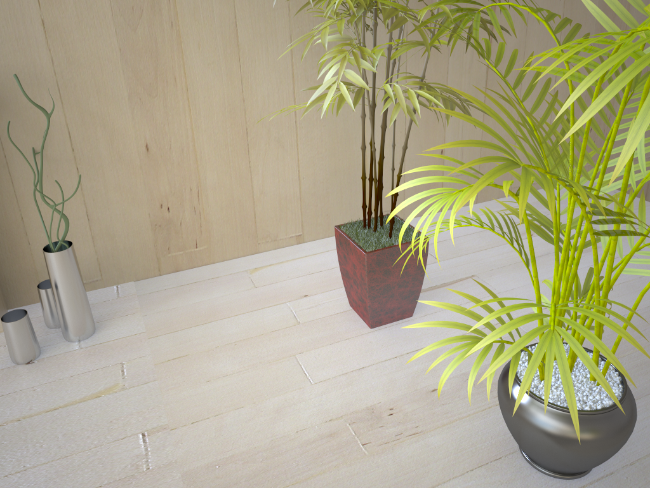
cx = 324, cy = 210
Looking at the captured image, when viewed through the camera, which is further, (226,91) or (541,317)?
(226,91)

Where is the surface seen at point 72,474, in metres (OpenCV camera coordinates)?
(-0.54, 0.56, 1.19)

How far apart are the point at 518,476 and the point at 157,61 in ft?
4.80

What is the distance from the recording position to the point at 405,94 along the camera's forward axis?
6.92 ft

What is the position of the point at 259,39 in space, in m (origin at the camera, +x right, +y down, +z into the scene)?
(-0.21, -0.55, 1.82)

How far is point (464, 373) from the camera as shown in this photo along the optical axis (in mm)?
1435

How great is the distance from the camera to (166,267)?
1.97 metres

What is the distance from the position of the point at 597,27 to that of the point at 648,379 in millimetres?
1582

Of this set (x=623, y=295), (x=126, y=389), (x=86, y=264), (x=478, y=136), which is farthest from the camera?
(x=478, y=136)

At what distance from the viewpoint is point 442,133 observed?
2.24 metres

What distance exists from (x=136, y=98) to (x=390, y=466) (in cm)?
126

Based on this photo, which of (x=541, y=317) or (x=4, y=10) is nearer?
(x=541, y=317)

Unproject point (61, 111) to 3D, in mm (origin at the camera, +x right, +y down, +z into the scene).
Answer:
(-777, -291, 1660)

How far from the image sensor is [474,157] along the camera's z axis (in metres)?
2.35

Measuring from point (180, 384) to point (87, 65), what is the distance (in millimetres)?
949

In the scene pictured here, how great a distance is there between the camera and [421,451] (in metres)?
1.21

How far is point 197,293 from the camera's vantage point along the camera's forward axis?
6.05ft

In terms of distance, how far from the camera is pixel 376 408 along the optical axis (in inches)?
52.5

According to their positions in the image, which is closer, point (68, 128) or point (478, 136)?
point (68, 128)

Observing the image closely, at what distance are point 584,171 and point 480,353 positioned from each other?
0.39 meters

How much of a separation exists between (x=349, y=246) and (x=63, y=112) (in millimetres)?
932

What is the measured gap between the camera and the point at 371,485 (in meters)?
1.14

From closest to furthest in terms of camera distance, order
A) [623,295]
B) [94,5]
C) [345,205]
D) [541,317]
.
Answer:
[541,317] < [94,5] < [623,295] < [345,205]
